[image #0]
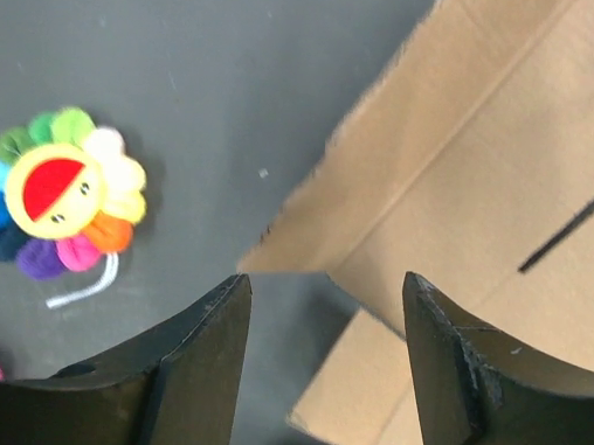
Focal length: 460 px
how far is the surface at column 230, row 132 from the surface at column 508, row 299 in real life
about 15.1 cm
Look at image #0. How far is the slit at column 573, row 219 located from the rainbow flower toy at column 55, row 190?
about 21.5 cm
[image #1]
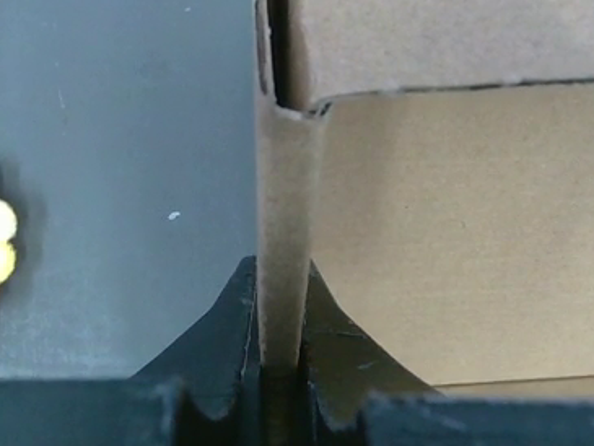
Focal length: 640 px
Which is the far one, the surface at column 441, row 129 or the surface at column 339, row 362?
the surface at column 441, row 129
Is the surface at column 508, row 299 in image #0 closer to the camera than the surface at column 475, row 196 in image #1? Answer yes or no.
no
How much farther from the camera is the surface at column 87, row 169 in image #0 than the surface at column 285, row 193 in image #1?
12.4 cm
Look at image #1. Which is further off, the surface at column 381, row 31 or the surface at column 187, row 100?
the surface at column 187, row 100
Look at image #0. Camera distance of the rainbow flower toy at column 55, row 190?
about 19.0 cm
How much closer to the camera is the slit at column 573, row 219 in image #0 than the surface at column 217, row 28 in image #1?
5.0 cm
